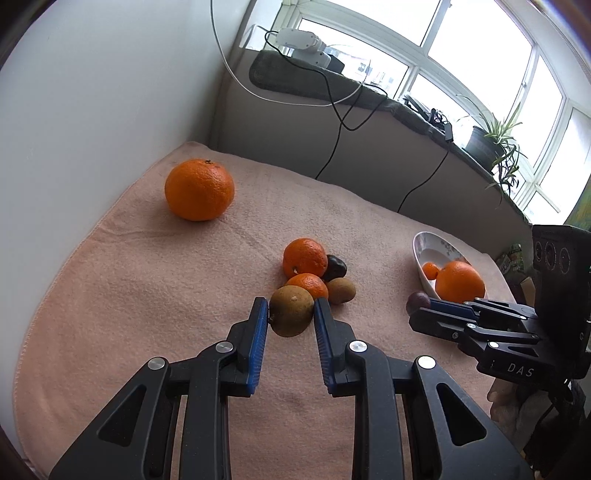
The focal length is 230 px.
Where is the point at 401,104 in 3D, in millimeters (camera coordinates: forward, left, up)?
(385, -242, 310)

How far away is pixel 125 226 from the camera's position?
0.174m

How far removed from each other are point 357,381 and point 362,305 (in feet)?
0.508

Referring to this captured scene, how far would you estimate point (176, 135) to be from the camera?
28.2 cm

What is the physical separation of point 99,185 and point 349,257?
0.889ft

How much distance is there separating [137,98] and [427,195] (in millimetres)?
630

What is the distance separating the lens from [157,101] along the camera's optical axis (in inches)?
7.34

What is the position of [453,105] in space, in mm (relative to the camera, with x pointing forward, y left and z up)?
(913, -991, 856)

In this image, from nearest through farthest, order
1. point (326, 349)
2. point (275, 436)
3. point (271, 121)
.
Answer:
point (326, 349) < point (275, 436) < point (271, 121)

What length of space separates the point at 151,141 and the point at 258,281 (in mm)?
212

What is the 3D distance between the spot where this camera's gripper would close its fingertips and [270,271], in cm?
7.4

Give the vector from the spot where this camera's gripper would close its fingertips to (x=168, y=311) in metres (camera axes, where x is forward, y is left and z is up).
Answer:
(0.010, 0.087, -0.012)

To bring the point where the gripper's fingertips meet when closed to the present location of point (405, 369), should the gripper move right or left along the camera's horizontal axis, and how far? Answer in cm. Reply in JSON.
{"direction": "right", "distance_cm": 4.2}

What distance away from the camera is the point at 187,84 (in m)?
0.237

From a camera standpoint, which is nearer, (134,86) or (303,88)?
(134,86)

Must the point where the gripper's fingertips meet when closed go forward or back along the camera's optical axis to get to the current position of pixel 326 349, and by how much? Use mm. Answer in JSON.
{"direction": "back", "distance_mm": 52}

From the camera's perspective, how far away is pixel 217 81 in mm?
343

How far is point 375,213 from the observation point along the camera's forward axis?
35.7cm

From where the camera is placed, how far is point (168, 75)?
178mm

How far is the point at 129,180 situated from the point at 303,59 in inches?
16.85

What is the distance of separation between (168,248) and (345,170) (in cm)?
41.9

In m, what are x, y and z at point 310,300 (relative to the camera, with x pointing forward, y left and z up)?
(0.121, -0.011, -0.030)

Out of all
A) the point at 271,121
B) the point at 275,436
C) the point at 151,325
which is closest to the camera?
the point at 275,436

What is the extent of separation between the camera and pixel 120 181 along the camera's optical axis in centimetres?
18.0

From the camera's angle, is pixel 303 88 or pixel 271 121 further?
pixel 271 121

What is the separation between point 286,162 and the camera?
481 mm

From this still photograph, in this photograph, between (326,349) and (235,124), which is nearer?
(326,349)
